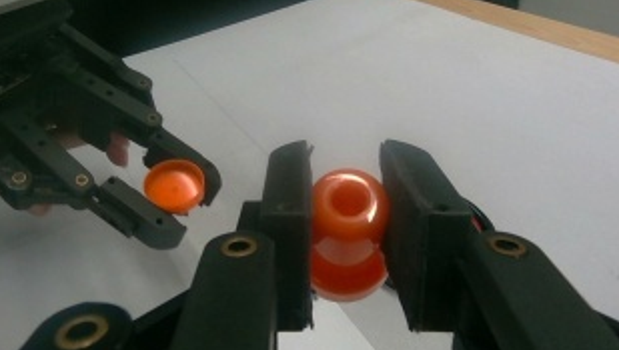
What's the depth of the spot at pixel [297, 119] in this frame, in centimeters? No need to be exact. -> 35 cm from the camera.
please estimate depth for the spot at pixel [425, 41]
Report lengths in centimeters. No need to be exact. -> Maybe 44 cm.
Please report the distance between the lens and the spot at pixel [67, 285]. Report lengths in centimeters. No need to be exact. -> The camera is 25 cm from the spot at pixel [67, 285].
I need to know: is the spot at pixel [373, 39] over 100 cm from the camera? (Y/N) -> N.
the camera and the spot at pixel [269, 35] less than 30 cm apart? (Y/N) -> N.
